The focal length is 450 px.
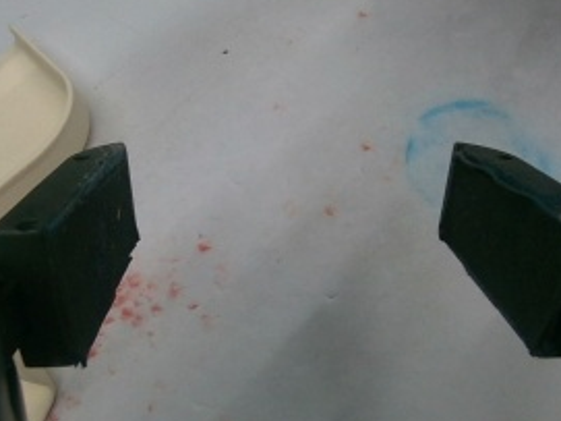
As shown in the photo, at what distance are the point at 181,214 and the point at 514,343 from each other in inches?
4.53

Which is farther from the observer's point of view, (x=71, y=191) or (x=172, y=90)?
(x=172, y=90)

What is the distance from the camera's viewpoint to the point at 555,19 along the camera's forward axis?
0.177m

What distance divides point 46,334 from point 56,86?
6.31 inches

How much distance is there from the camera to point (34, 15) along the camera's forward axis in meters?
0.249

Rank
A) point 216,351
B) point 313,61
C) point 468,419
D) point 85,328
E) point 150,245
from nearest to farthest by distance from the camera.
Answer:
1. point 85,328
2. point 468,419
3. point 216,351
4. point 150,245
5. point 313,61

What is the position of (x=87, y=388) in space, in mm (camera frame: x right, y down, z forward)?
(-62, 57, 142)

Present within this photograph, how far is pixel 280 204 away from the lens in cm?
16.1

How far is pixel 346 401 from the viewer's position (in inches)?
5.03

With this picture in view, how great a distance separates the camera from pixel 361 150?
0.166 metres

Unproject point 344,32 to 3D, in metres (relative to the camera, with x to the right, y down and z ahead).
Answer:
(0.028, -0.078, 0.196)

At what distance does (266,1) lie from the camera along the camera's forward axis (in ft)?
0.709

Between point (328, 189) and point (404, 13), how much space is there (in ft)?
0.304

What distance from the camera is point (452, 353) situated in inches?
5.06

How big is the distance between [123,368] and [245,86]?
4.73 inches

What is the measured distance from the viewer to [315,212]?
0.157 metres

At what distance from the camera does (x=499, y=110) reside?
16.3 centimetres

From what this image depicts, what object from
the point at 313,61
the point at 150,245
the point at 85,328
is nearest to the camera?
the point at 85,328

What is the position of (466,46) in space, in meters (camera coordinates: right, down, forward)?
(0.074, -0.065, 0.179)

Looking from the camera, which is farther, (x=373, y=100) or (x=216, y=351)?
(x=373, y=100)

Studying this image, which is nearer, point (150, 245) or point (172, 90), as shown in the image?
point (150, 245)

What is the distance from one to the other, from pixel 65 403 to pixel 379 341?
0.101 meters

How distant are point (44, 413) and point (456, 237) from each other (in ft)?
0.432
